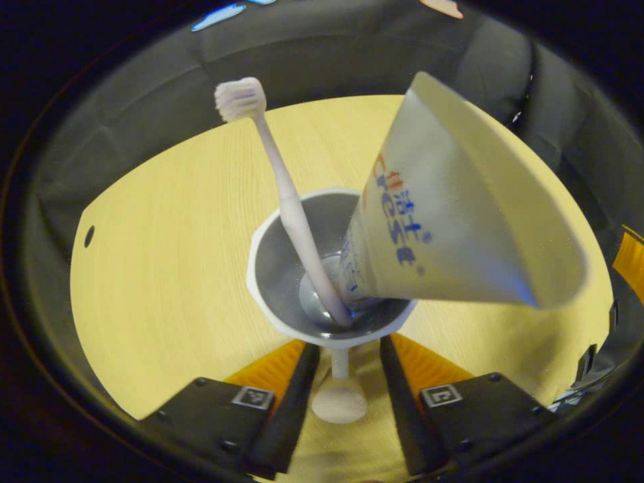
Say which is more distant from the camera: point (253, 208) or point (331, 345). point (253, 208)
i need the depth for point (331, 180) 206 mm
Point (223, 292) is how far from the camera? 172 mm
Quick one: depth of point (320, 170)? 212 mm
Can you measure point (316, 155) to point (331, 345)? 210 mm
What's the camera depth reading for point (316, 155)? 221 mm
